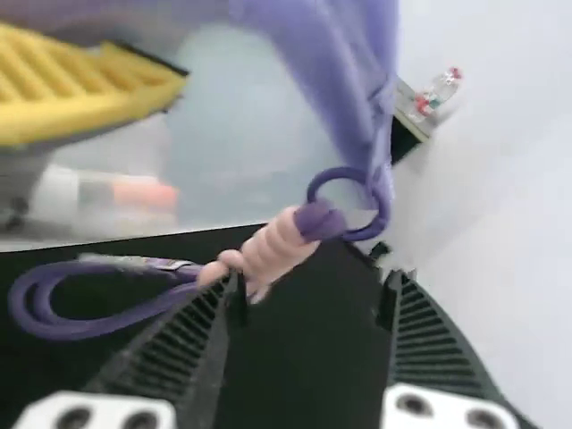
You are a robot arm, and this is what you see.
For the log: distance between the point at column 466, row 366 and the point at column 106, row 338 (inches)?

approximately 9.5 in

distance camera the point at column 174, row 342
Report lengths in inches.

approximately 3.7 in

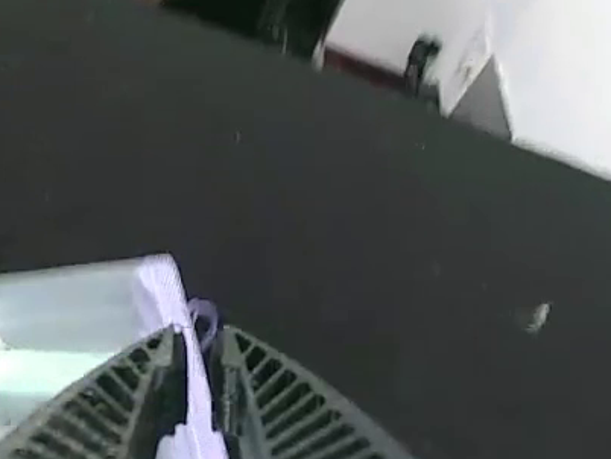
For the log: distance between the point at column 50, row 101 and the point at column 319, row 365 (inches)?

approximately 7.5 in

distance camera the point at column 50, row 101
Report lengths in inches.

approximately 13.6 in

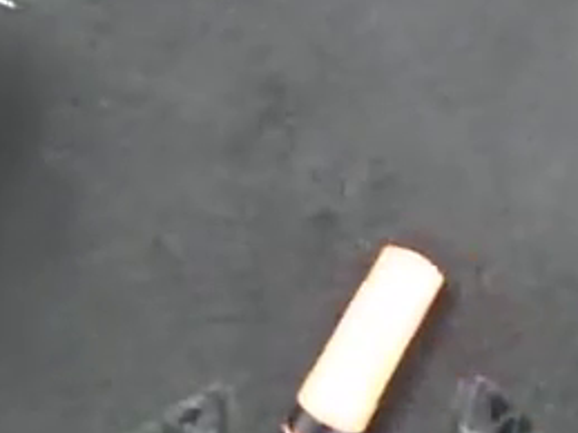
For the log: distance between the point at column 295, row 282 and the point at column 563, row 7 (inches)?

approximately 2.1 in

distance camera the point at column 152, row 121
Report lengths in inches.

approximately 5.7 in

